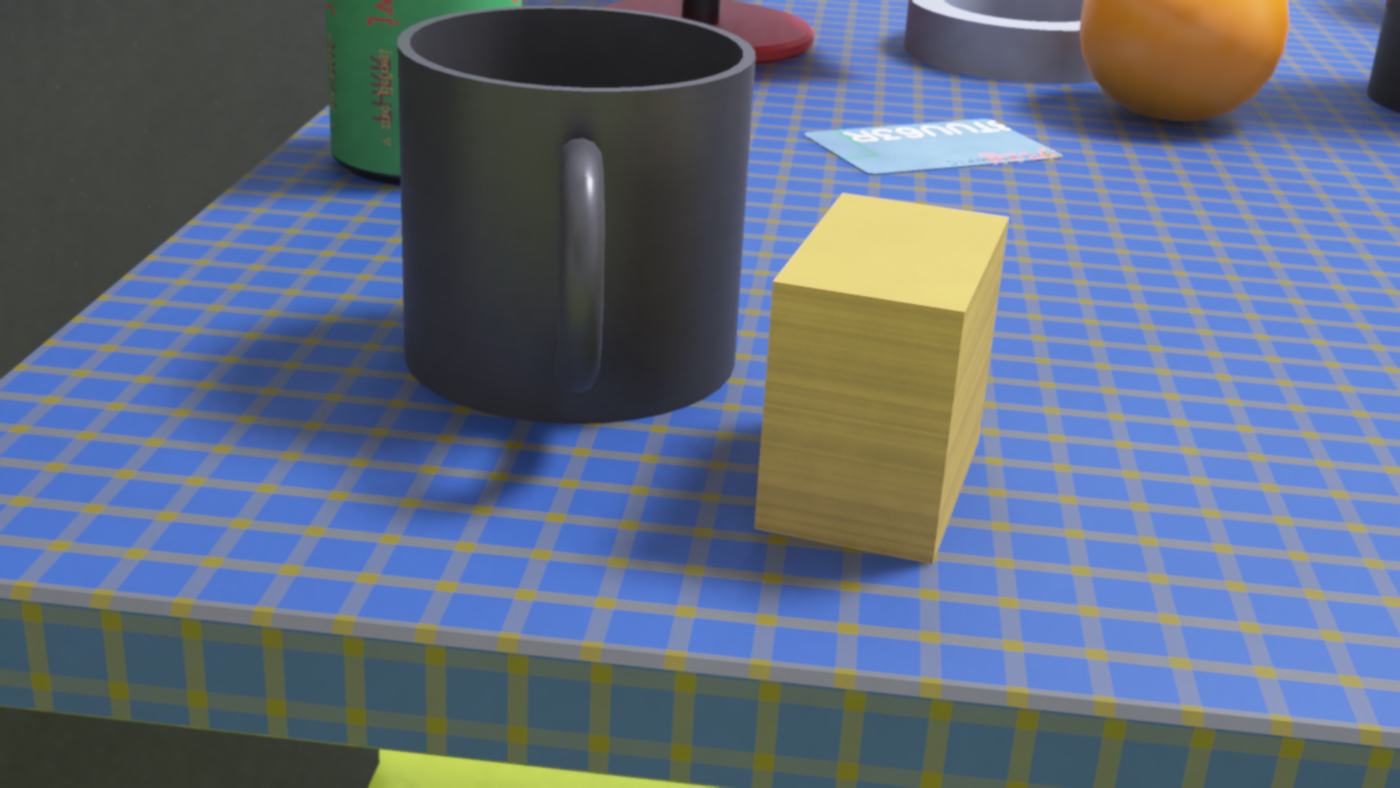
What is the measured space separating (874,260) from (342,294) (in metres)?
0.185

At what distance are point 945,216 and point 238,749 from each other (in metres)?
0.755

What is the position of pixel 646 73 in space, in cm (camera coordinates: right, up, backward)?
(-1.5, 8.7, -46.4)

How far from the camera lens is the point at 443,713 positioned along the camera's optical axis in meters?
0.337

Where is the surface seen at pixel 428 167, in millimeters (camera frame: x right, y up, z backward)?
(-65, 54, -406)

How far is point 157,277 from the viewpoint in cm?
49.0

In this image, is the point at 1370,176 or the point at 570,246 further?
the point at 1370,176

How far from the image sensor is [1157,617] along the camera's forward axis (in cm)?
35.0

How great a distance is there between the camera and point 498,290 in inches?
15.96

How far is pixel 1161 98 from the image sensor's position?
68.1 cm

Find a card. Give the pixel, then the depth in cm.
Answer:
(930, 146), 65.2 cm

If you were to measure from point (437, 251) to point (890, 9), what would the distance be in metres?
0.523

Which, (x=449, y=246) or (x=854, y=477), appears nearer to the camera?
(x=854, y=477)

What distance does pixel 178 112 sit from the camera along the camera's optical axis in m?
0.841

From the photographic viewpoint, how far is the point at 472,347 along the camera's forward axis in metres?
0.415

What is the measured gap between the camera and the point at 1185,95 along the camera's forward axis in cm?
67.6

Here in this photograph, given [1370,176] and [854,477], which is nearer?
[854,477]

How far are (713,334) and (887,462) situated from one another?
0.085 m
